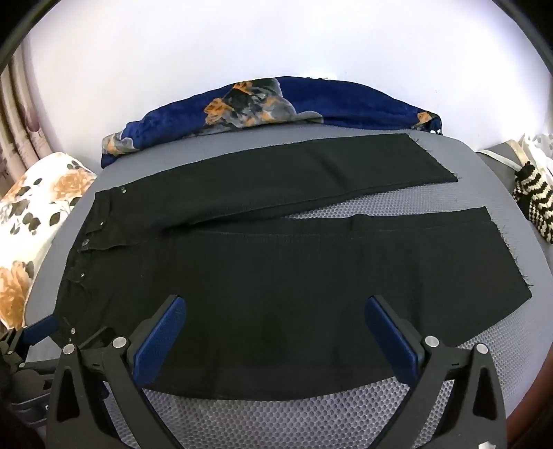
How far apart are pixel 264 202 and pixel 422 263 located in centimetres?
21.4

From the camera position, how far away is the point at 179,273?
234 millimetres

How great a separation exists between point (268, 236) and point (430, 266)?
0.20 meters

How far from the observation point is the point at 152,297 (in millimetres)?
214

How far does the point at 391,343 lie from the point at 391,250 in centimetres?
17.2

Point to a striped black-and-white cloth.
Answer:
(536, 204)

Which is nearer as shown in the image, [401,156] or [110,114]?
[401,156]

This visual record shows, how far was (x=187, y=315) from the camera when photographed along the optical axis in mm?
199

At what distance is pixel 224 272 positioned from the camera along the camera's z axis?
0.23m

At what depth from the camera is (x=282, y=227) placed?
26.2cm

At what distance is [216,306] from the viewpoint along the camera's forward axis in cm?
20.4

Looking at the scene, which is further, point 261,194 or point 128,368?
point 261,194

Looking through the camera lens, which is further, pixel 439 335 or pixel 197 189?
pixel 197 189

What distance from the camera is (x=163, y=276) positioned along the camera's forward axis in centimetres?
23.1

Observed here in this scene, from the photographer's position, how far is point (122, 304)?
207mm

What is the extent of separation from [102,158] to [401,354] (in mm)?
845

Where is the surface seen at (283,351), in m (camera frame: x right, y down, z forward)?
(0.007, 0.105, 0.171)

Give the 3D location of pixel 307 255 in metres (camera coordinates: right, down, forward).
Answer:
(0.035, 0.024, 0.233)
